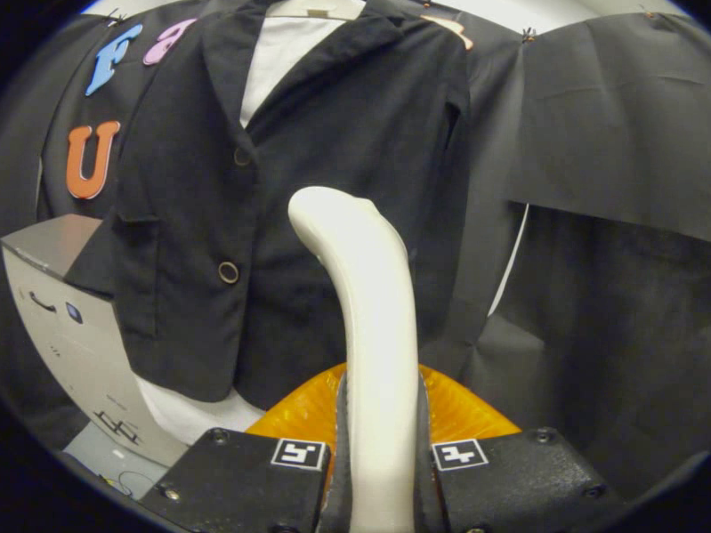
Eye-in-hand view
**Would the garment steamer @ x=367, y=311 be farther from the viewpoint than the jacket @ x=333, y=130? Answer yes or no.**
No.

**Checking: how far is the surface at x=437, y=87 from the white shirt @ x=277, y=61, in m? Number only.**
0.188

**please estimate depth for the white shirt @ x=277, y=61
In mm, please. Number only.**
233

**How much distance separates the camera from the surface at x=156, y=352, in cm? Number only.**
26.8

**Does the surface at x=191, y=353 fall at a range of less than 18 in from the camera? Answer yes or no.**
Yes.

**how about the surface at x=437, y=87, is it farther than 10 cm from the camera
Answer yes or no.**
Yes.

